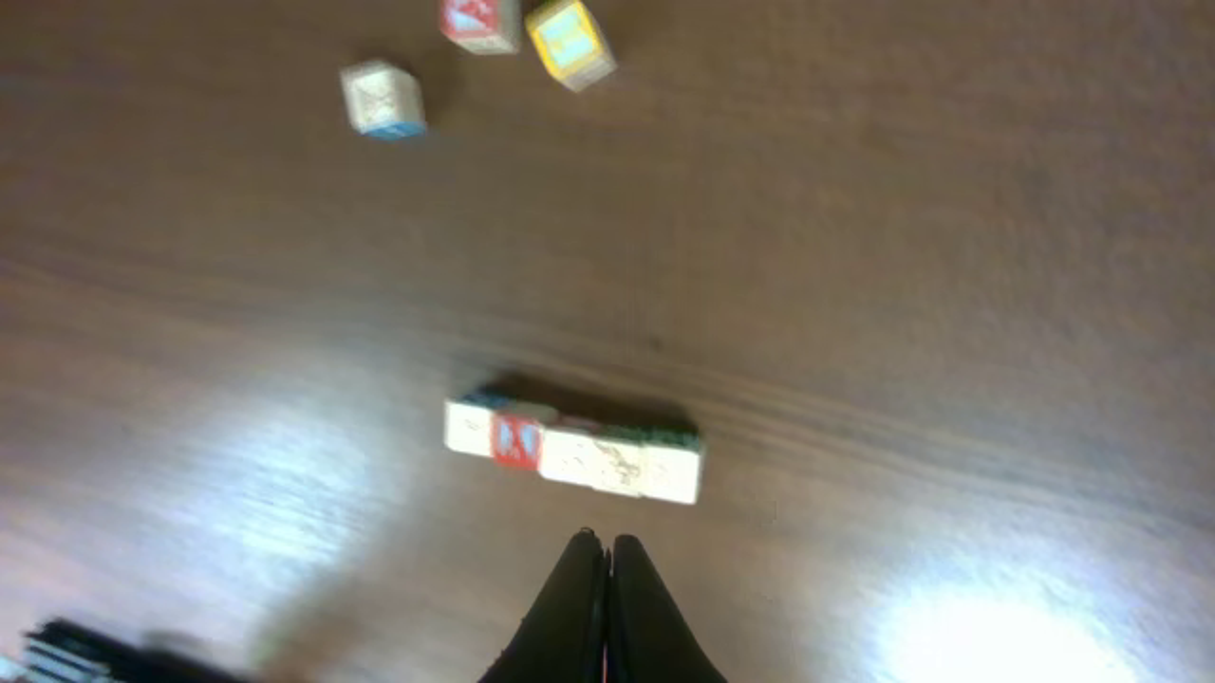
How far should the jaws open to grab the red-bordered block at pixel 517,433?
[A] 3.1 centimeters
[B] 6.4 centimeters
[A] 3.1 centimeters
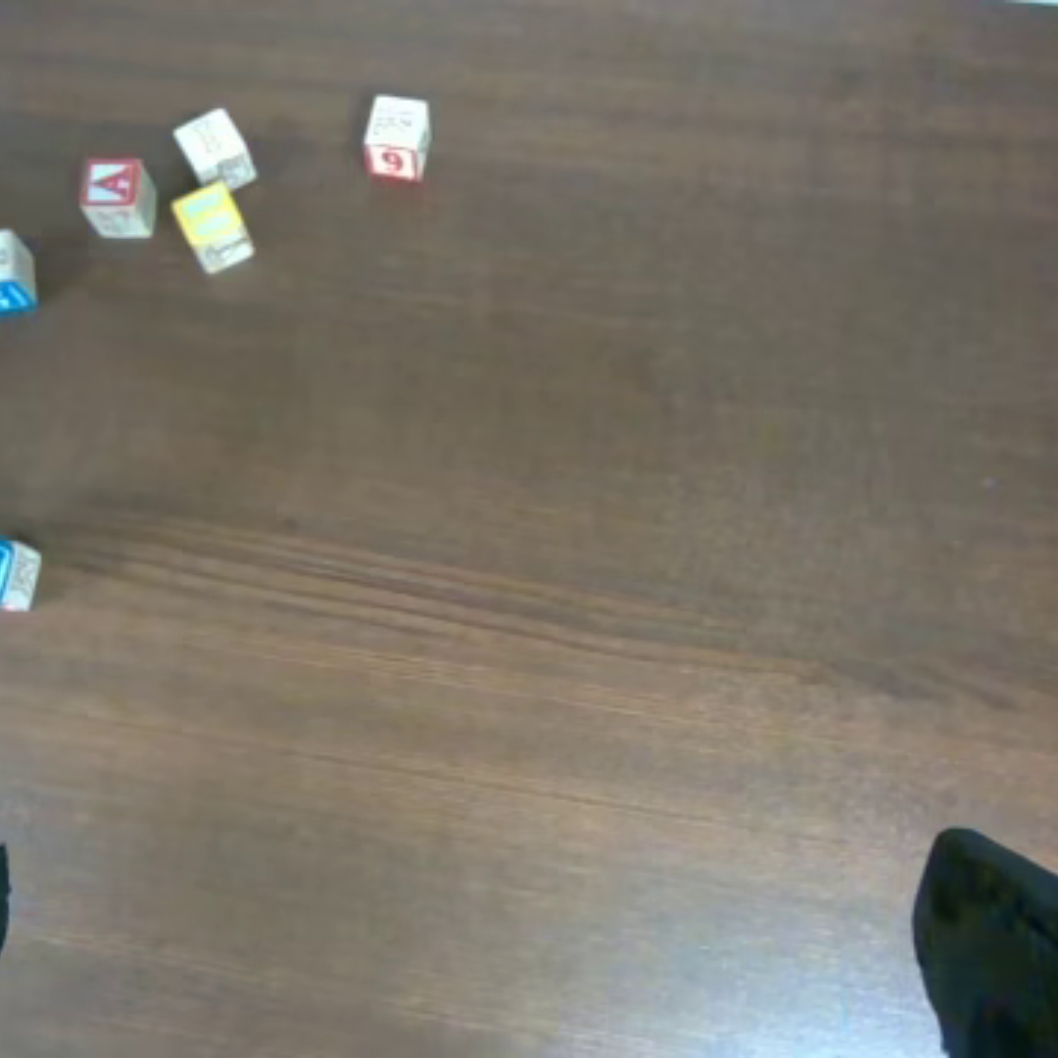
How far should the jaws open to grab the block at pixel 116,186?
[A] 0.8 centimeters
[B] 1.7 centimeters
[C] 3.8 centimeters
[C] 3.8 centimeters
